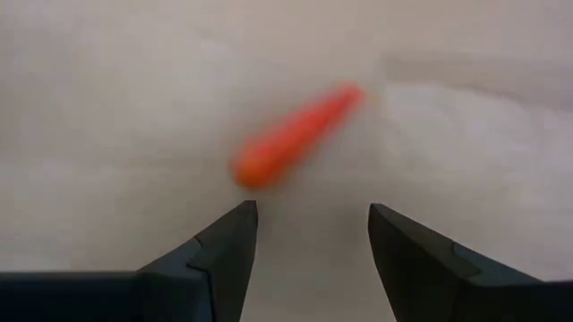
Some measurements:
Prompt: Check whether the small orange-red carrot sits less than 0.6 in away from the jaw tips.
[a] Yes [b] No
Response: b

